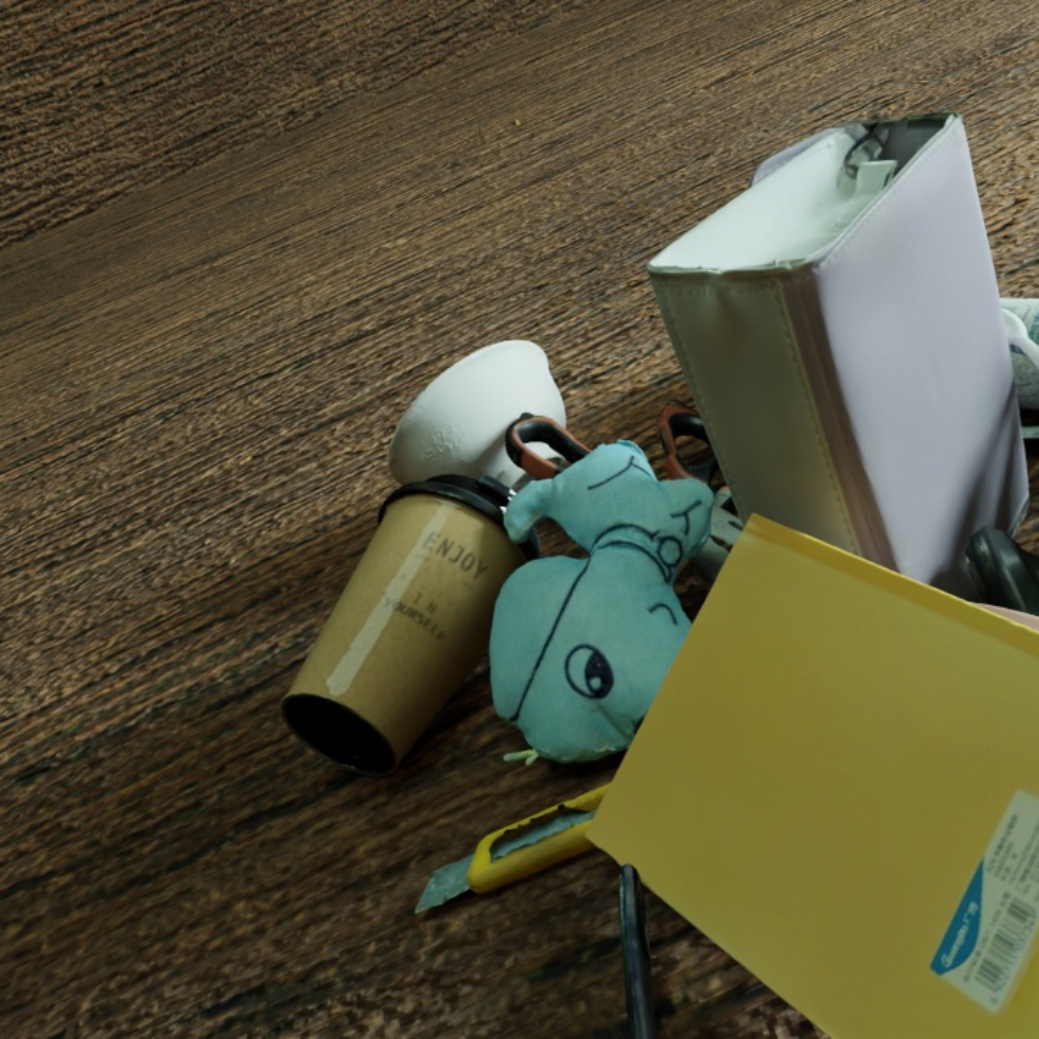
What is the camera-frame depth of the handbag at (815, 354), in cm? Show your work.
Edges: (848, 122), (950, 593)
Actual size parallel to the image plane ≈ 20.5 cm
Size in the image = √((950 - 848)² + (593 - 122)²) = 482 px
Focal length ≈ 1320 px
Distance from the camera = focal length × actual size / size in the image = 1320 × 20.5 / 482 = 56.1 cm
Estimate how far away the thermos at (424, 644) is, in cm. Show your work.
Edges: (487, 476), (339, 764)
Actual size parallel to the image plane ≈ 15.9 cm
Size in the image = √((487 - 339)² + (764 - 476)²) = 324 px
Distance from the camera = focal length × actual size / size in the image = 1320 × 15.9 / 324 = 64.8 cm
